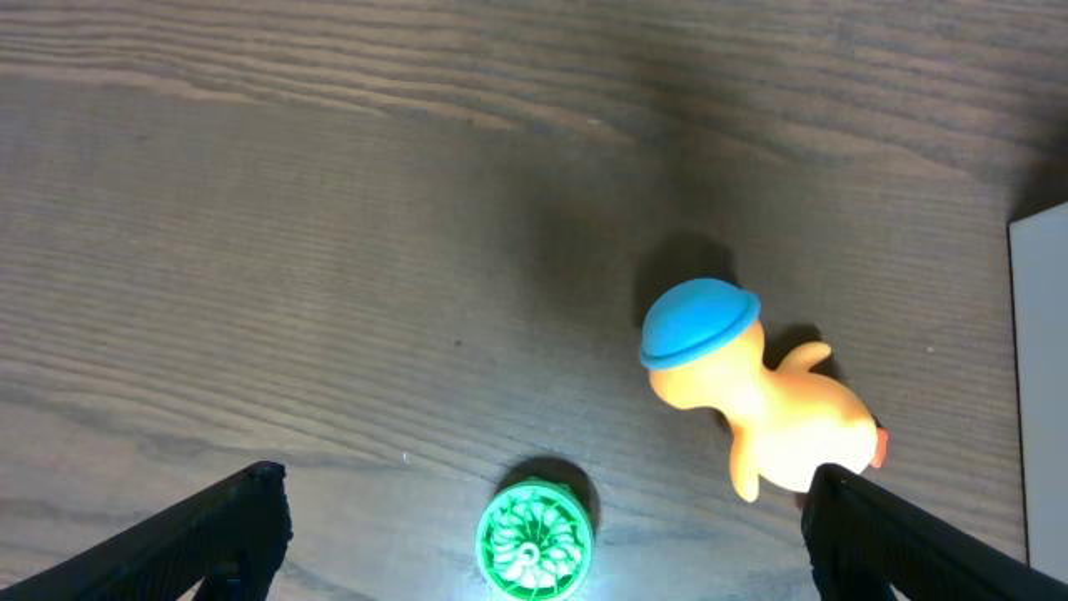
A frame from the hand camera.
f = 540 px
wondering how long the blue cap @ x=703, y=314 is
(Unit: cm) A rough figure will do. Say it as you would aloud. five centimetres
